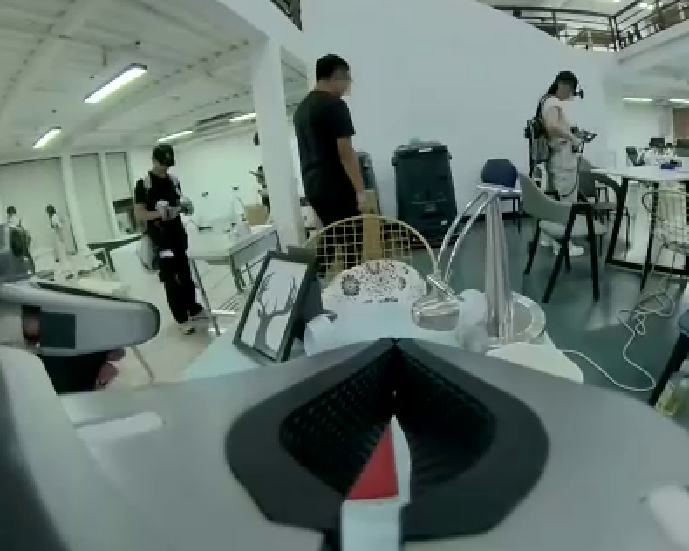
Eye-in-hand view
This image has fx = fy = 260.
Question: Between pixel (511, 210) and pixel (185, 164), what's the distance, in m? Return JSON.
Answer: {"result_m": 5.89}

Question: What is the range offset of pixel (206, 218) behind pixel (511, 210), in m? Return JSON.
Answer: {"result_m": 2.50}

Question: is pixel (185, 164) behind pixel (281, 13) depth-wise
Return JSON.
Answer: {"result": true}

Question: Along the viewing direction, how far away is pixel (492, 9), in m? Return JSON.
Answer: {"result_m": 1.79}

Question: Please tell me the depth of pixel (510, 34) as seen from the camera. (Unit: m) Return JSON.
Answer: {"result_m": 1.86}

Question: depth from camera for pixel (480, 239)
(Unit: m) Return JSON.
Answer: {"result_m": 2.40}

